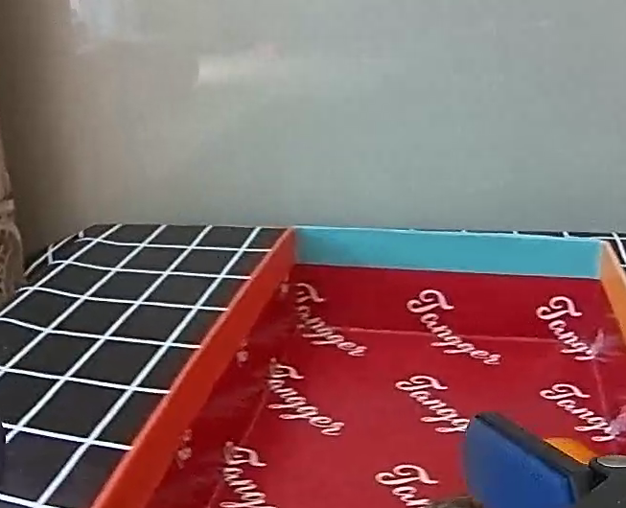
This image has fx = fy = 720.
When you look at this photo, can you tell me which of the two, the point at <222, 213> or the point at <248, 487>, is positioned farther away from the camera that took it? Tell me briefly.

the point at <222, 213>

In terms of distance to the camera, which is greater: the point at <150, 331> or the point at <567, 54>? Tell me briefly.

That's the point at <567, 54>.

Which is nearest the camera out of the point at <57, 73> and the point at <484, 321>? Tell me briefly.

Closer: the point at <484, 321>

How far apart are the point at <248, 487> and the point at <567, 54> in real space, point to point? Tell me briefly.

Best guess: 40 cm.

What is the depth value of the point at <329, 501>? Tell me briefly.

Estimated at 26 cm.

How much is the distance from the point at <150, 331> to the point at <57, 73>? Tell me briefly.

It comes to 31 cm.

